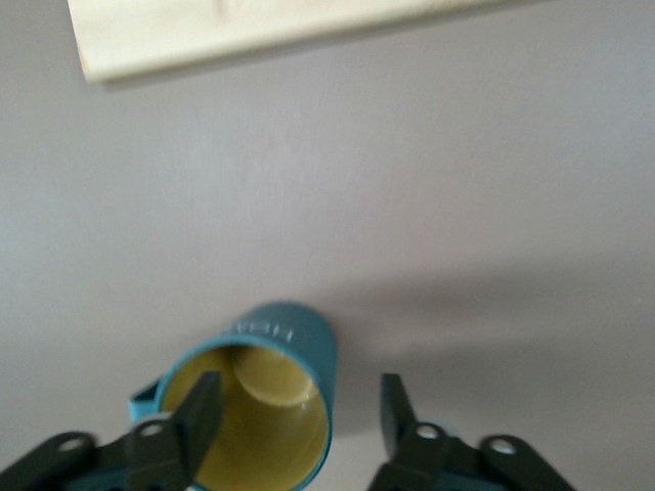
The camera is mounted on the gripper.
- What distance along the pointing axis separates the jaws from the cup?
- 7.7 cm in the pointing direction.
- how far should the hand go to the side and up or down to be in front of the cup
- The offset is 3.0 cm left and 5.9 cm down.
